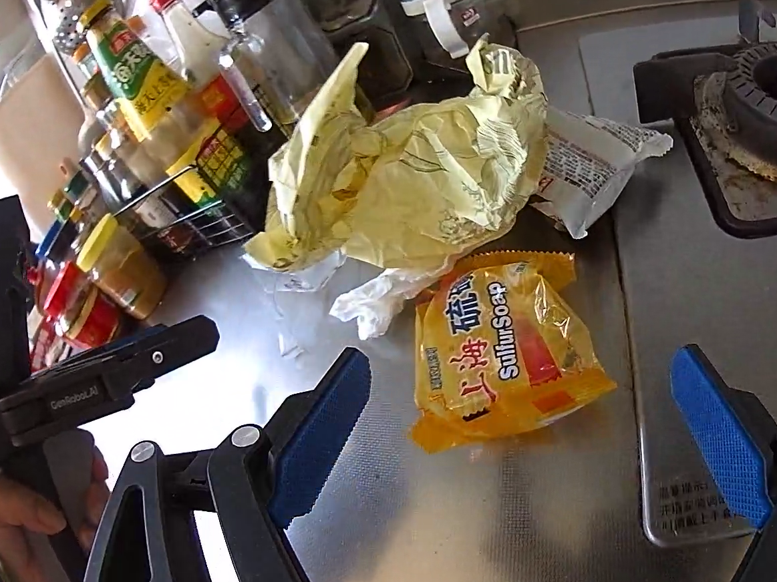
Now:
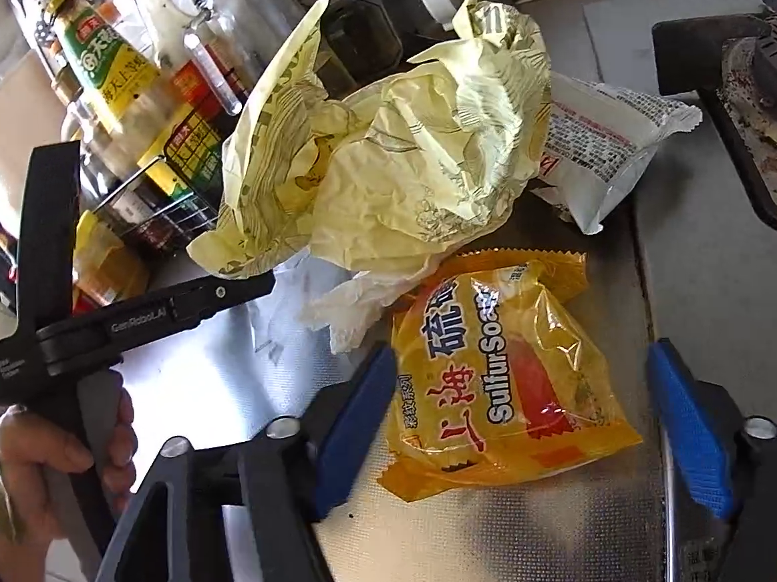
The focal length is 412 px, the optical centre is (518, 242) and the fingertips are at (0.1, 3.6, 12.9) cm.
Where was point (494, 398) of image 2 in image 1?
[504, 361]
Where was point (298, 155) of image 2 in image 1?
[342, 172]
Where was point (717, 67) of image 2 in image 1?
[691, 97]
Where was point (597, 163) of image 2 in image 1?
[584, 183]
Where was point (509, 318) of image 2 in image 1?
[514, 302]
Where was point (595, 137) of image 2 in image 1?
[583, 161]
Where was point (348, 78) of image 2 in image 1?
[363, 98]
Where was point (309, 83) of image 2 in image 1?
[352, 112]
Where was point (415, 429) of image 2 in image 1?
[440, 390]
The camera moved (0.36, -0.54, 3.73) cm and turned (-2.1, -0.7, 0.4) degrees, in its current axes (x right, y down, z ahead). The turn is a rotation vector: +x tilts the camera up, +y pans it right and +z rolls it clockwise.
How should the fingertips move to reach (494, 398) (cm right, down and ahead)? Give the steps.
In image 1: (504, 361)
Lens distortion: too large to triangulate
Depth by eye ≈ 10.8 cm
Right of the camera ≈ -0.6 cm
Down from the camera ≈ 4.3 cm
From the fingertips = (right, down, depth) - fingertips = (-0.6, 4.3, 10.8) - (0.1, 3.6, 12.9) = (-0.7, 0.7, -2.1) cm
Between the fingers? yes
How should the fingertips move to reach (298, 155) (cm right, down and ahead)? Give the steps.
In image 1: (342, 172)
Lens distortion: too large to triangulate
Depth by eye ≈ 13.5 cm
Right of the camera ≈ -8.2 cm
Down from the camera ≈ -3.2 cm
From the fingertips = (right, down, depth) - fingertips = (-8.2, -3.2, 13.5) - (0.1, 3.6, 12.9) = (-8.3, -6.8, 0.6) cm
Between the fingers? no
